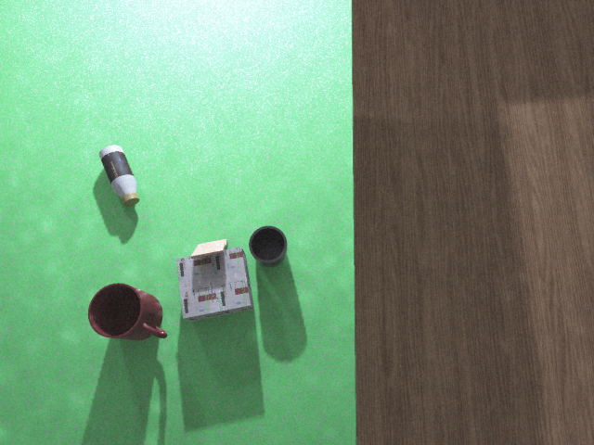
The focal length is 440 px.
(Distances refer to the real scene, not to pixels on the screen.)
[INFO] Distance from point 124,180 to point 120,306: 24.1 centimetres
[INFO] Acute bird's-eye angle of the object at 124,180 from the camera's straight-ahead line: 25°
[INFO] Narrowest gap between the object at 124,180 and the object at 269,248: 24.5 centimetres
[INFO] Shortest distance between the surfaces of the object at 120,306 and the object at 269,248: 19.3 centimetres
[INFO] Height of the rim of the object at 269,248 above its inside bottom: 6.2 centimetres
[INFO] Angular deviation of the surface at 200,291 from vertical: 90°
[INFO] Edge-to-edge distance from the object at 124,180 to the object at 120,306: 17.1 centimetres
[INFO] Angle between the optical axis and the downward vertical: 17°
